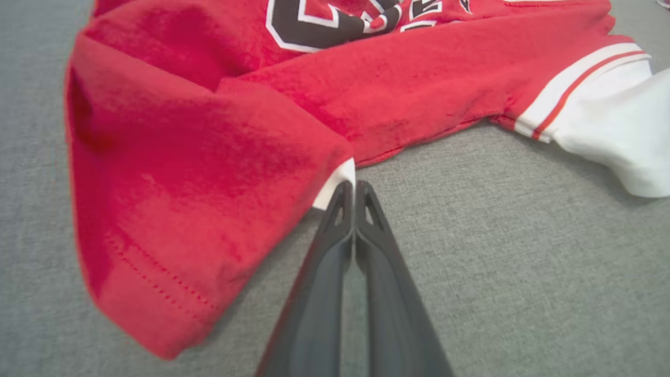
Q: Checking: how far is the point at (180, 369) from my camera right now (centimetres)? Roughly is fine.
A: 9 centimetres.
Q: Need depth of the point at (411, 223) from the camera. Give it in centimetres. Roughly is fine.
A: 12 centimetres.
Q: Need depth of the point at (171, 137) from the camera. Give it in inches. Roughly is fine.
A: 4 inches.
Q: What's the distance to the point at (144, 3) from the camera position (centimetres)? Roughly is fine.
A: 10 centimetres.
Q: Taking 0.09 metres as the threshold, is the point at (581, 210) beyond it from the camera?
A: Yes.
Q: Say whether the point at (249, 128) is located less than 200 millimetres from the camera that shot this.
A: Yes.
